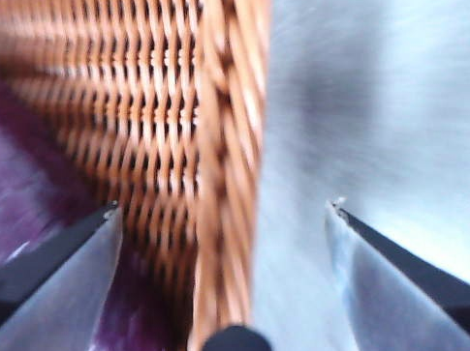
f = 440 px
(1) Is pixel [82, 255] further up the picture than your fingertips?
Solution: no
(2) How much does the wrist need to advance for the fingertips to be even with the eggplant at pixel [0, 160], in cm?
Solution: roughly 1.5 cm
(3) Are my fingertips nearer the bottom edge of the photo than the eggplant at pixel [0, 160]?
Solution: yes
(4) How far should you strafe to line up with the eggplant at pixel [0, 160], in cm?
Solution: left 7.6 cm
